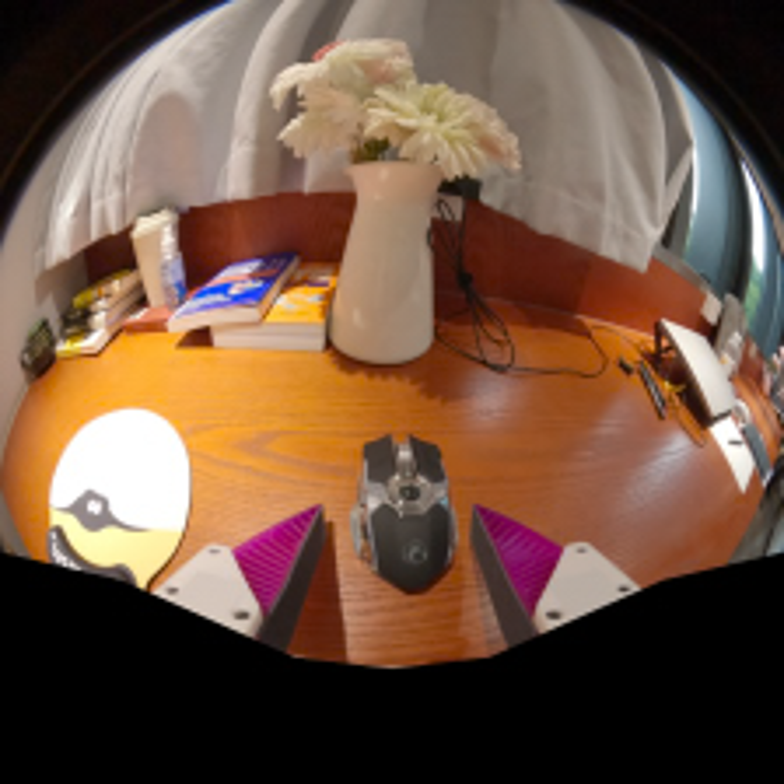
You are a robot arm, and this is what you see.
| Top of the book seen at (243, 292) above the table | 2.5 inches. |
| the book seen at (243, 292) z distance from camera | 13.7 inches. |
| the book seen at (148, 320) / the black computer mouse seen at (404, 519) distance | 18.8 inches. |
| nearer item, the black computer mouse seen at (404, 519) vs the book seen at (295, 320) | The black computer mouse. |
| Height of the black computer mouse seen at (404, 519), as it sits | 1.4 inches. |
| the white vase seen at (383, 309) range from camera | 12.4 inches. |
